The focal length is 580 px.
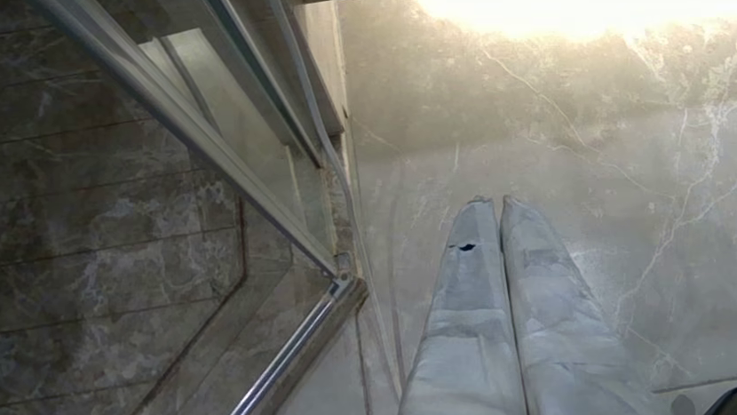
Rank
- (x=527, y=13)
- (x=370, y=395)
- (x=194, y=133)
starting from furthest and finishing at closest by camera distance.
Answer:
1. (x=527, y=13)
2. (x=370, y=395)
3. (x=194, y=133)

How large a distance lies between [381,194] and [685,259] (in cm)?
31.8

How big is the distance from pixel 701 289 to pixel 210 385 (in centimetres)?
48.3

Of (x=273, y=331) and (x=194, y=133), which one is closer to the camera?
(x=194, y=133)

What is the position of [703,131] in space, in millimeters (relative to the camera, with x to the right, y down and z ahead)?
(353, -82, 572)

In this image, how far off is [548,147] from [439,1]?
0.219m

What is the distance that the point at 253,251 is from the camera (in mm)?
595

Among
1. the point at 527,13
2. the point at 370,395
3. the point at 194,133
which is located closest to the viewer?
the point at 194,133

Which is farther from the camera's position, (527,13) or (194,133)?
(527,13)

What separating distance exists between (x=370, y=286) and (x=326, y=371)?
0.094m

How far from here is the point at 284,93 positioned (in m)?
0.485

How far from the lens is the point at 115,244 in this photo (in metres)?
0.615

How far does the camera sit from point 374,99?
25.73 inches

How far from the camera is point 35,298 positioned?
1.987 ft

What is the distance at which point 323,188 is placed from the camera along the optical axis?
0.597 metres

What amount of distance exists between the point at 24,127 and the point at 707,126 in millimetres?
729

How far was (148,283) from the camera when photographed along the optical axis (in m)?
0.596

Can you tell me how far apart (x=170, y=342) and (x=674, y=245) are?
1.655 feet

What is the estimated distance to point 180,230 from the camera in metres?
0.611

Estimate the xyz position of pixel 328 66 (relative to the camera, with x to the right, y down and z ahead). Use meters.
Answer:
(-0.036, -0.133, 0.563)

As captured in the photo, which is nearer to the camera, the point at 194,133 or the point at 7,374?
the point at 194,133

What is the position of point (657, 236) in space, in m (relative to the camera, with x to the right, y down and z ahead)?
(0.291, 0.029, 0.549)

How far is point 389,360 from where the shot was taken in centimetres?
55.8
